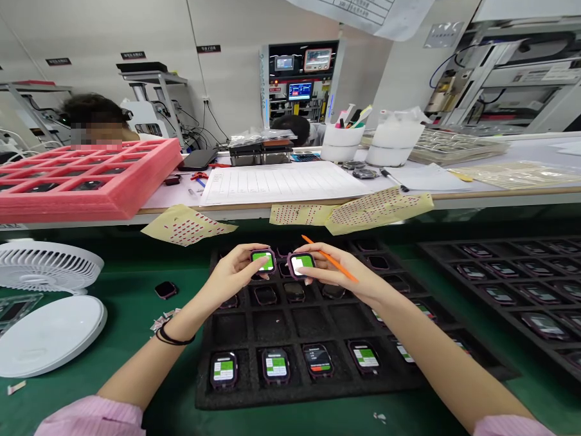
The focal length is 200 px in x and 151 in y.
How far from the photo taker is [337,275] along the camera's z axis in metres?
0.275

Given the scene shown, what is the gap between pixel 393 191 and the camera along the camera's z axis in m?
0.389

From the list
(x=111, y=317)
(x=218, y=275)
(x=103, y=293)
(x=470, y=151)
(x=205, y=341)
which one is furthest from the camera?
(x=470, y=151)

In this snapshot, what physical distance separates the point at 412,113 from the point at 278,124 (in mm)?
644

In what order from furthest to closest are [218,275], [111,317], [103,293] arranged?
[103,293] > [111,317] > [218,275]

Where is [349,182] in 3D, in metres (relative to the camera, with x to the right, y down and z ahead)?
(0.112, -0.092, 0.435)

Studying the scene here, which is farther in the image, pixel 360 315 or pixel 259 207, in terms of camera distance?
pixel 360 315

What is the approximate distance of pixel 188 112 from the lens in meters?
2.586

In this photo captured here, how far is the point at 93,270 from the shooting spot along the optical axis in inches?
12.83

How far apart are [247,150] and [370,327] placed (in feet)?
1.818

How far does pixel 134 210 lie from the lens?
12.13 inches

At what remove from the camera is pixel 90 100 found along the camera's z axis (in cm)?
68.4

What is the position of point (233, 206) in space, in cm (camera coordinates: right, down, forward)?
(-10.1, -2.6, 35.3)

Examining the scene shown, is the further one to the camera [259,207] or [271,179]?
[271,179]

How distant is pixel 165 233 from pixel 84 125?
3.290 ft

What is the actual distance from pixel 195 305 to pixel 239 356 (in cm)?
16.9

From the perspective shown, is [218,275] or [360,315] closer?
[218,275]

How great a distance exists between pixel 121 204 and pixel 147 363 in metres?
0.282

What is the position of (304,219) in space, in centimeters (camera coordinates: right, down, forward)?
(2.5, 0.4, 40.9)

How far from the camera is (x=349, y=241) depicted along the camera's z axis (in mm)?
569

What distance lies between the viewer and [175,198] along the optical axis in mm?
360

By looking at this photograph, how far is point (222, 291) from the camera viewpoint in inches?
9.71

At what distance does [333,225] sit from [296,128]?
73.6 centimetres
